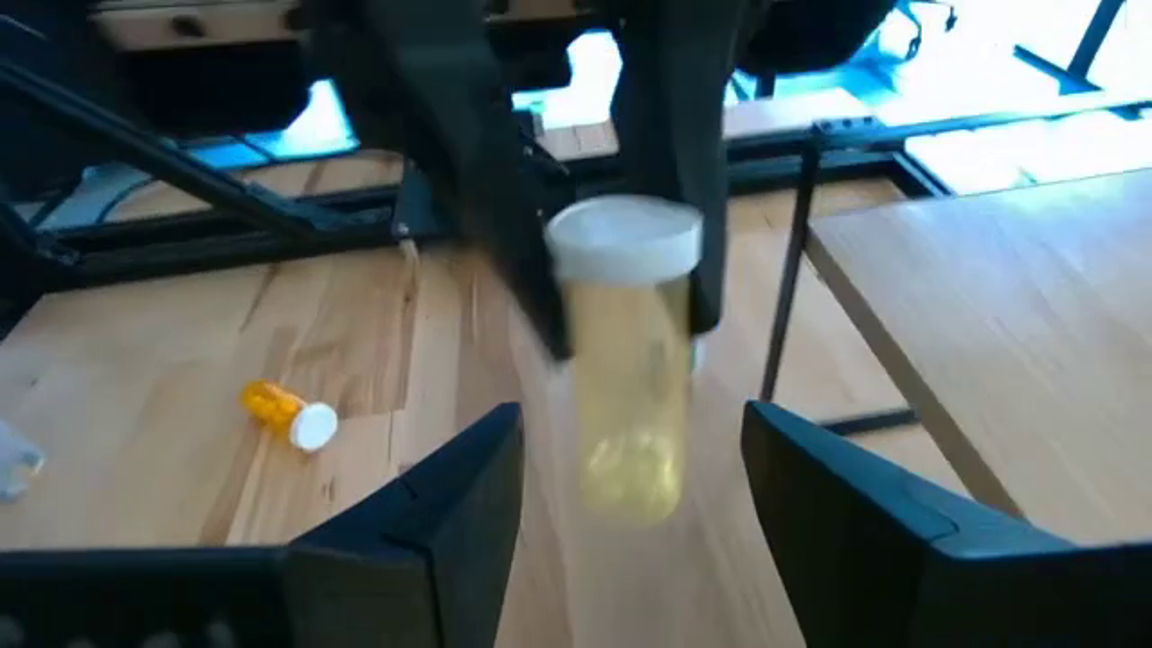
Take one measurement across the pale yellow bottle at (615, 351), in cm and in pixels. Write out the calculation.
True size: about 6.6 cm
Endpoints: (604, 516), (626, 197)
Apparent size = sqrt((626 - 604)^2 + (516 - 197)^2) = 320 px
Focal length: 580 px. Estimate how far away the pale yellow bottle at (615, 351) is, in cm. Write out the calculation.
Depth = focal length * true size / apparent size = 580 * 6.6 / 320 = 12.0 cm
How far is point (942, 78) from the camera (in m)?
2.596
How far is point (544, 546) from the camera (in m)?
0.289
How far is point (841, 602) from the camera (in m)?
0.074
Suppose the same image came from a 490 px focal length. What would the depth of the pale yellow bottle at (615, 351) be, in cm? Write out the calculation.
Depth = focal length * true size / apparent size = 490 * 6.6 / 320 = 10.1 cm
